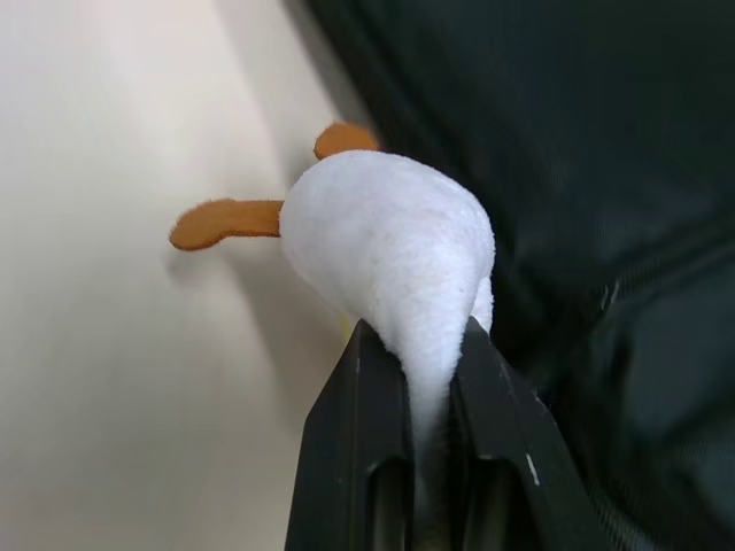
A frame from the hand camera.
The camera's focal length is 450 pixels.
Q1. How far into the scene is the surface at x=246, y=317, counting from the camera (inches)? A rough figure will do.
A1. 5 in

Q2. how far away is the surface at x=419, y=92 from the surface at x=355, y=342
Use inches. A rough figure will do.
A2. 4 in

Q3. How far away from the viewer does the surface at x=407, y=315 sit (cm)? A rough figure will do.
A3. 7 cm

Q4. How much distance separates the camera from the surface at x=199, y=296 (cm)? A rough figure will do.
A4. 13 cm

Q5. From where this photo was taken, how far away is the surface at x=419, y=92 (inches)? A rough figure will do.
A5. 6 in

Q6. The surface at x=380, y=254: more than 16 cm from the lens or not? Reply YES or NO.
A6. NO

